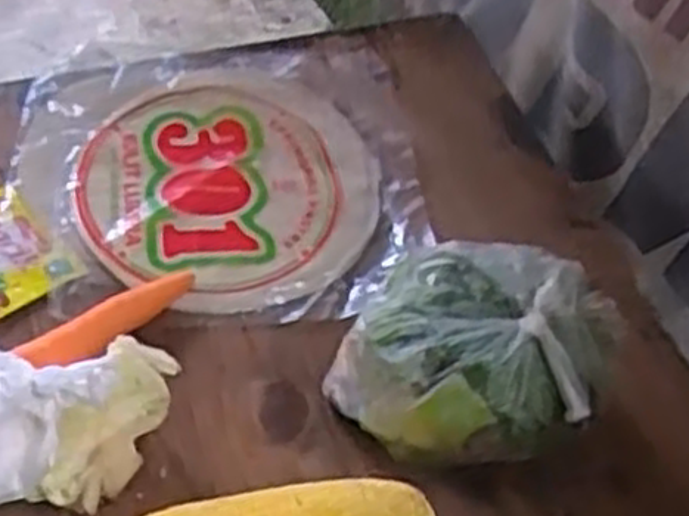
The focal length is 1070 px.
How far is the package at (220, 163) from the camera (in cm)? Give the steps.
Opposite edges: (7, 179), (419, 179)
True span ≈ 31.3 cm
Span in the image = 419 − 7 = 412 px
Distance = focal length × true span / span in the image = 1070 × 31.3 / 412 = 81.3 cm
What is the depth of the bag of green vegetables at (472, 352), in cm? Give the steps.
Opposite edges: (335, 354), (614, 352)
True span ≈ 16.8 cm
Span in the image = √((614 − 335)² + (354 − 352)²) = 279 px
Distance = focal length × true span / span in the image = 1070 × 16.8 / 279 = 64.4 cm
